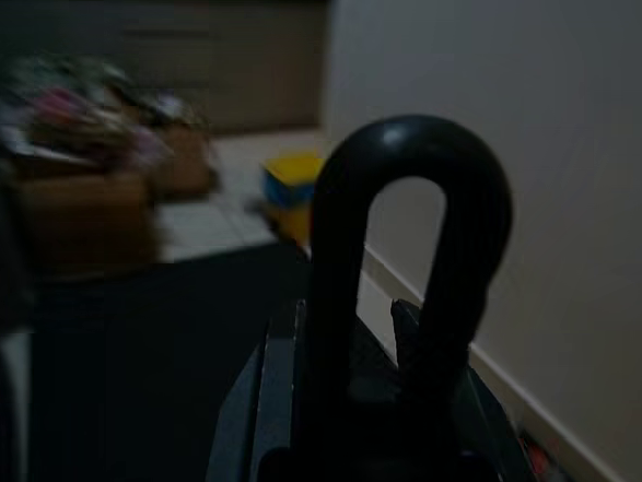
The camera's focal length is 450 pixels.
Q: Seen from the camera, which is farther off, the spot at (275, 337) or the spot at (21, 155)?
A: The more distant is the spot at (21, 155).
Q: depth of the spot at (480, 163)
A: Close to 7.1cm.
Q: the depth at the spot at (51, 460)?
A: The depth is 86.1cm.
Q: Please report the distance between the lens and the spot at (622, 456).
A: 83.4cm or so.
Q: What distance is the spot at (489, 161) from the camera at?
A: Estimated at 7.3cm.
